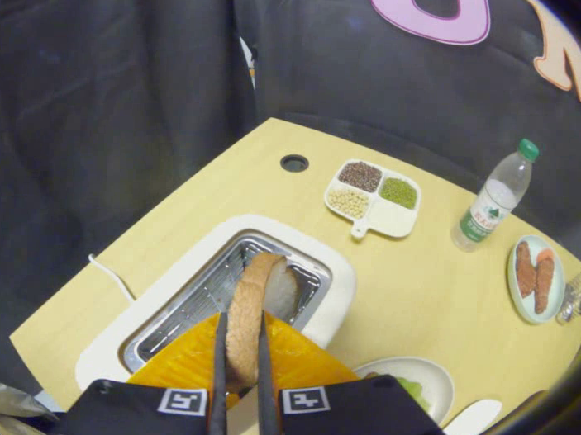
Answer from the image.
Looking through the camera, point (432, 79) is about 42 cm away.
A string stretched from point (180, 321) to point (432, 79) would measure 60 cm.
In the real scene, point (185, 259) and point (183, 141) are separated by 55 cm, point to point.
